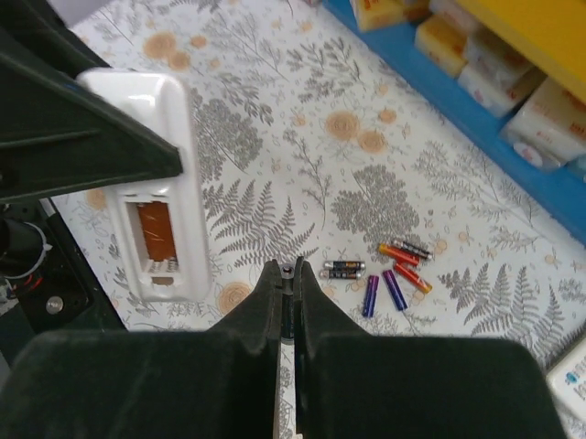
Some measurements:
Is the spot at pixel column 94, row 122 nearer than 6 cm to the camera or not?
nope
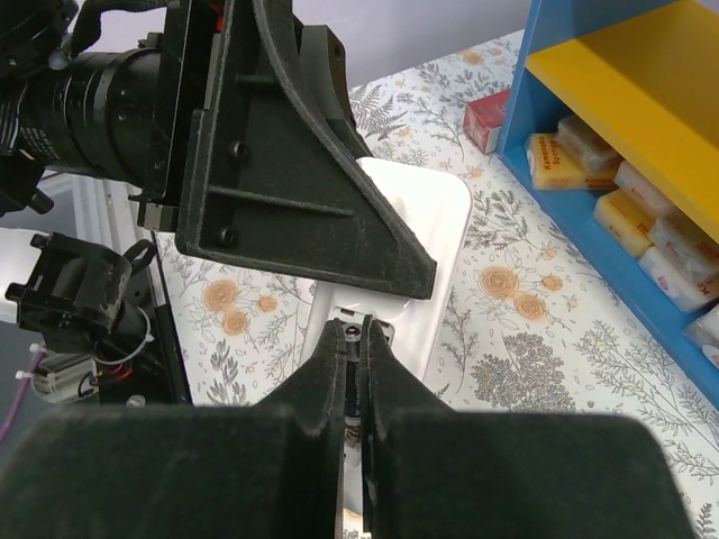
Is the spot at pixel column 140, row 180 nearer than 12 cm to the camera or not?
nope
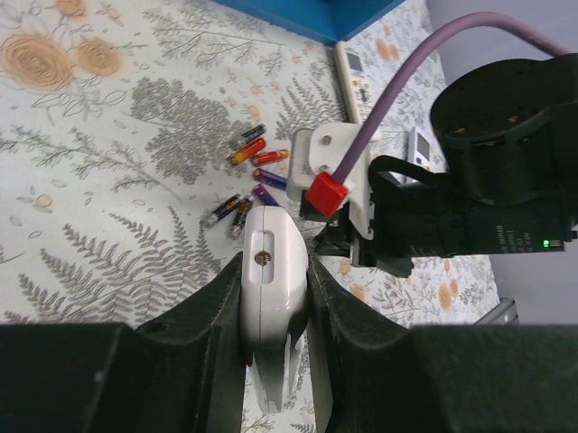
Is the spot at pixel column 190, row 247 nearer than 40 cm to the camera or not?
yep
